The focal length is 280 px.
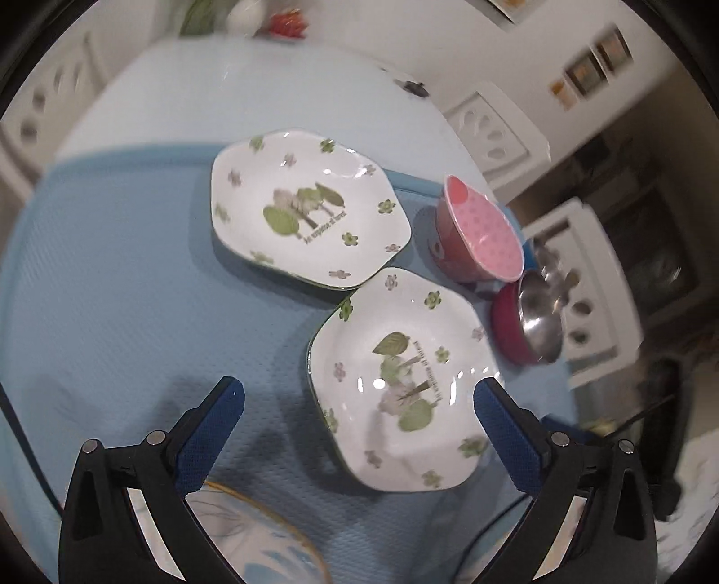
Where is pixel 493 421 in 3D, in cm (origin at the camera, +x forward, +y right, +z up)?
(8.6, 5.1, -4.5)

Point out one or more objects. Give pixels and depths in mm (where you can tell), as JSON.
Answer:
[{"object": "gold-rimmed plate", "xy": [250, 540]}, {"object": "blue mat", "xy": [113, 292]}, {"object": "pink bowl", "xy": [481, 234], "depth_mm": 340}]

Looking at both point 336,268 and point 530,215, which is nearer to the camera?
point 336,268

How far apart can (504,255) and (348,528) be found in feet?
1.126

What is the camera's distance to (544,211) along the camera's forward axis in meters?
3.058

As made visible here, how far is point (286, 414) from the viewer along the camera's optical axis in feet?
0.593

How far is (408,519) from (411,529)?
0.044 feet

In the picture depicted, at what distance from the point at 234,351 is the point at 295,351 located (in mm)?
46

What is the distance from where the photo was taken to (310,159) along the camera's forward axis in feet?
0.878

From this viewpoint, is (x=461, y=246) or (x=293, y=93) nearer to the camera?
(x=461, y=246)

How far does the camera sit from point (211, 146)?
0.758 feet

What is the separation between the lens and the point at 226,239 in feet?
0.571

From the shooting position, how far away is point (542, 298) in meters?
0.303

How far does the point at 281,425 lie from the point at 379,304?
123 millimetres

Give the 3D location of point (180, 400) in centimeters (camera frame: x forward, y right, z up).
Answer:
(15.0, -11.9, -6.8)

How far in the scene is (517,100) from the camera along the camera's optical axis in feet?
2.518

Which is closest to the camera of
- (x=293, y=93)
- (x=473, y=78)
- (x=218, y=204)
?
(x=218, y=204)

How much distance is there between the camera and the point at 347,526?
162 mm
